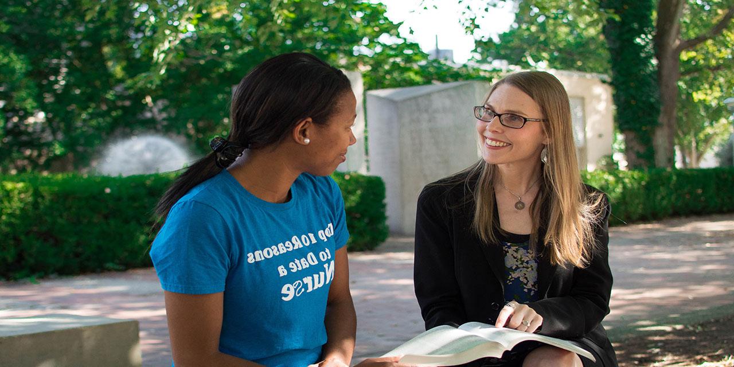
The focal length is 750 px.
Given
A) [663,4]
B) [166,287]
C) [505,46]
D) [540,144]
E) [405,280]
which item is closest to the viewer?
[166,287]

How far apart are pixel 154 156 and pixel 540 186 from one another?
19282 millimetres

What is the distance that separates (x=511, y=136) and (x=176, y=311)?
5.02 feet

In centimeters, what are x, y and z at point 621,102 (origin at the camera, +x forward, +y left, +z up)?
(1898, -640, 204)

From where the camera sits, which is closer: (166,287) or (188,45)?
(166,287)

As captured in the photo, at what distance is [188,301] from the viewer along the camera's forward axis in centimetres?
207

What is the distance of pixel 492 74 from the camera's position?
20.7 metres

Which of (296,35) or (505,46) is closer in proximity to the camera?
(296,35)

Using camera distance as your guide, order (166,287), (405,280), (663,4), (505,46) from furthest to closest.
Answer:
1. (505,46)
2. (663,4)
3. (405,280)
4. (166,287)

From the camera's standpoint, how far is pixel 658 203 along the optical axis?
1708cm

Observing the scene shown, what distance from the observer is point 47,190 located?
959 cm

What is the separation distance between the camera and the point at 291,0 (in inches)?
340

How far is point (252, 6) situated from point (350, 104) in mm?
12726

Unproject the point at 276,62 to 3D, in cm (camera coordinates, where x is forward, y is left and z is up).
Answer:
(229, 27, 37)

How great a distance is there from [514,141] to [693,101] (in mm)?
33055

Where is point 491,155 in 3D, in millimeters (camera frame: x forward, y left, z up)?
(3029, -501, 114)

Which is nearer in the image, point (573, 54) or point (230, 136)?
point (230, 136)

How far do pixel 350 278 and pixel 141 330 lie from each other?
10.5 feet

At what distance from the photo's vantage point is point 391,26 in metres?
9.92

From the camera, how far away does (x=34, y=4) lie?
66.4 ft

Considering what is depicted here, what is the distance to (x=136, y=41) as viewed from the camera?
20375 millimetres

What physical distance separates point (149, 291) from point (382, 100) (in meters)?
7.56

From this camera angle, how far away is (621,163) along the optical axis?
46.2 metres
